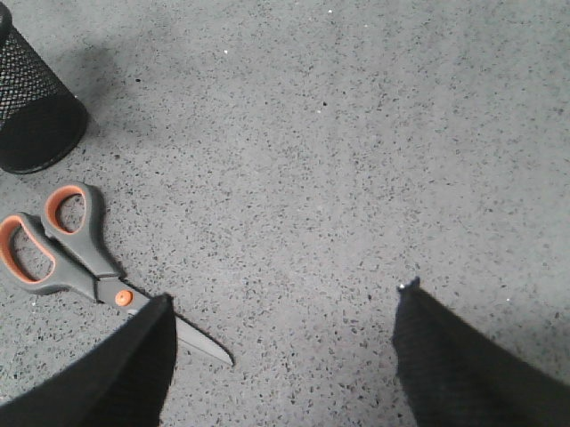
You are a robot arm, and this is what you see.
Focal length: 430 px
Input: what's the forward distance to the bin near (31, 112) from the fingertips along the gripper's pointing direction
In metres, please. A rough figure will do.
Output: 0.23 metres
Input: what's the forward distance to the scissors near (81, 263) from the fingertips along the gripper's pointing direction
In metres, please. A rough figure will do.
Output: 0.16 metres
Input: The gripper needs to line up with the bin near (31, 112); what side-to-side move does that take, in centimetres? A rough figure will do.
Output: left 19 centimetres
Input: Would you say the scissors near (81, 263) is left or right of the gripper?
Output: left
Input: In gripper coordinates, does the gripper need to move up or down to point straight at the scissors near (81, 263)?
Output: down
